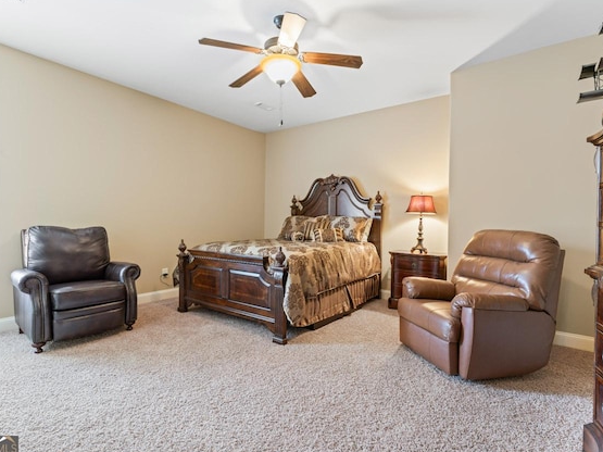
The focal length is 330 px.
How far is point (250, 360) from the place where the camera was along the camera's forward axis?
8.64 ft

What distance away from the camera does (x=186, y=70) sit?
357 centimetres

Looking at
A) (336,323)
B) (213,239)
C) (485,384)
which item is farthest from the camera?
(213,239)

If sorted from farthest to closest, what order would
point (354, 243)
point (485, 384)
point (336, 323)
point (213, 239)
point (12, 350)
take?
1. point (213, 239)
2. point (354, 243)
3. point (336, 323)
4. point (12, 350)
5. point (485, 384)

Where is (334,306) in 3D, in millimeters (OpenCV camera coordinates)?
(362, 905, 3663)

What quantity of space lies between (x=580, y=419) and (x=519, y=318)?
606mm

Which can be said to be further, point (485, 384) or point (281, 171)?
point (281, 171)

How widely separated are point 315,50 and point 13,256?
3.61m

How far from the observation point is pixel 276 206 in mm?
6066

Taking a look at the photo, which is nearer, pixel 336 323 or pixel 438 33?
pixel 438 33

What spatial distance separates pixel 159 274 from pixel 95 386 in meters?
2.45

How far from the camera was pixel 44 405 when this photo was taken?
1.93 meters

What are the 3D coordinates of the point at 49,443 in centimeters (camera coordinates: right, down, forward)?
(-125, 108, 160)

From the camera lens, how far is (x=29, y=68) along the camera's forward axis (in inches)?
130

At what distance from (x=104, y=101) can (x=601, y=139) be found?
4552 millimetres

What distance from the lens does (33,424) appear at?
1751 millimetres

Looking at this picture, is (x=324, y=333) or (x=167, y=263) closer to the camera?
(x=324, y=333)

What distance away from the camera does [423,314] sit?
254 cm

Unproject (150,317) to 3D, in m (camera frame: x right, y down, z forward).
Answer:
(-1.70, 1.03, 3.66)

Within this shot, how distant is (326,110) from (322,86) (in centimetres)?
90

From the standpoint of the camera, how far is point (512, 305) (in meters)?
2.23

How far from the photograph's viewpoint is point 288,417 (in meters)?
1.87

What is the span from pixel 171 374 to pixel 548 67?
4168 mm
